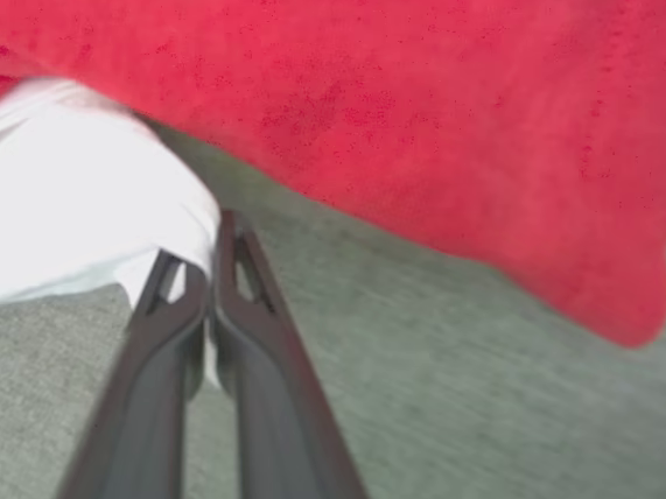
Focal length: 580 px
The point at (126, 147) lies at roughly 4.1 in from the camera.
The point at (430, 384) sits 5.2 in from the camera.
Judging by eye, the point at (548, 448) is 5.4 in from the camera.
